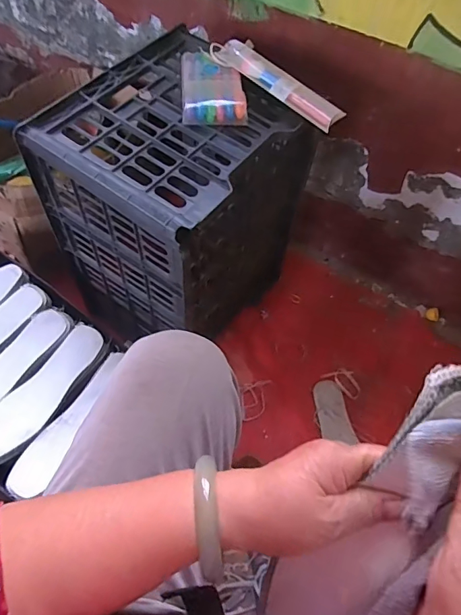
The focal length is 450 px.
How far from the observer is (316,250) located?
1.090 metres

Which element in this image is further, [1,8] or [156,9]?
[1,8]

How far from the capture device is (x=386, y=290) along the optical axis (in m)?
1.061

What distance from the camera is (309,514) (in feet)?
0.839

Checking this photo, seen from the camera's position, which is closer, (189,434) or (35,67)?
(189,434)

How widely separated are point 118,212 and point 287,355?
512 millimetres

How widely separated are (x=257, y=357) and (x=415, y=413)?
0.674 meters

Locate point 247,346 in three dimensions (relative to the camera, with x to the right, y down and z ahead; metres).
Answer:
(0.035, 0.083, 0.941)

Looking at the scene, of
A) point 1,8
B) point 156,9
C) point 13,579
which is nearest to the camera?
point 13,579

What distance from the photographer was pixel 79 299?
93.6 cm

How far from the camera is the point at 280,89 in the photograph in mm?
606

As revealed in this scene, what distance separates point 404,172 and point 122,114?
0.509 meters

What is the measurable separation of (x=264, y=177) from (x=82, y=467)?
469mm

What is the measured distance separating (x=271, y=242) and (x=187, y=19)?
1.376 ft

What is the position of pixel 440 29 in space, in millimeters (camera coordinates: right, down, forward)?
(291, -385, 618)

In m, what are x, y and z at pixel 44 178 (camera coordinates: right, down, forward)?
(-0.257, -0.179, 0.617)

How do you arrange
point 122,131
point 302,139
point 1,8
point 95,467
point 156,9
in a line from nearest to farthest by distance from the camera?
point 95,467, point 122,131, point 302,139, point 156,9, point 1,8

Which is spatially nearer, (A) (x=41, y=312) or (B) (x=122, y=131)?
(B) (x=122, y=131)

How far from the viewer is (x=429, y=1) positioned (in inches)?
23.70

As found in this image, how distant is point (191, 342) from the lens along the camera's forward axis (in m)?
0.458

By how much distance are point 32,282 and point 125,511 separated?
600 mm

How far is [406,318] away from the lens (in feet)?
3.336

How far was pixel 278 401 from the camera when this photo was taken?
0.892 m
